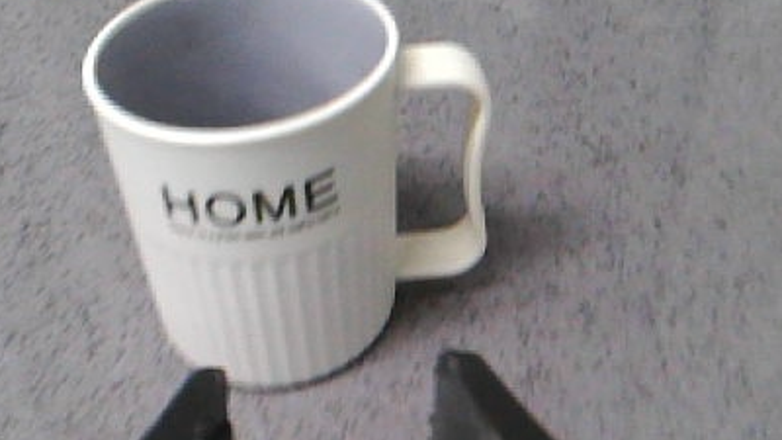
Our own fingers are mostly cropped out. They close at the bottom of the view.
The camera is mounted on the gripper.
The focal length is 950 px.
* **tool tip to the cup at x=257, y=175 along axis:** 0.11 metres
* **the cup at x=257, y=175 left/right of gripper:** left
